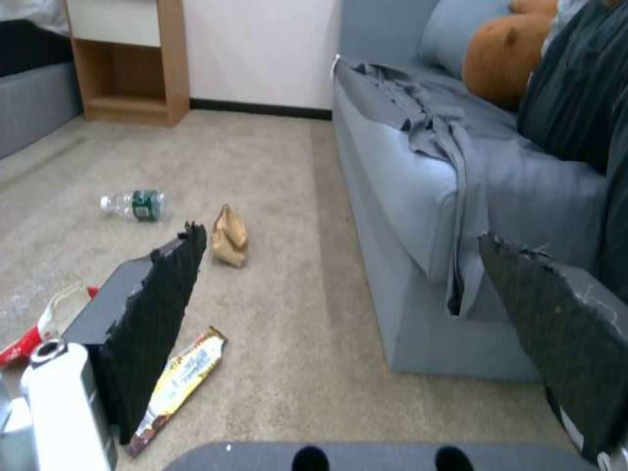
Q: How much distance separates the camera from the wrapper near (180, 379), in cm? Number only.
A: 52.3
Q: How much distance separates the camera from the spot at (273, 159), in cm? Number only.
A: 134.1
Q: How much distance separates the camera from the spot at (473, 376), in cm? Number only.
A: 58.6
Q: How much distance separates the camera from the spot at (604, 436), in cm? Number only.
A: 7.5
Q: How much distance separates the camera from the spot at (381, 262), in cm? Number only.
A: 64.2
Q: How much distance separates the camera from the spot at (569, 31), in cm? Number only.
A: 55.7
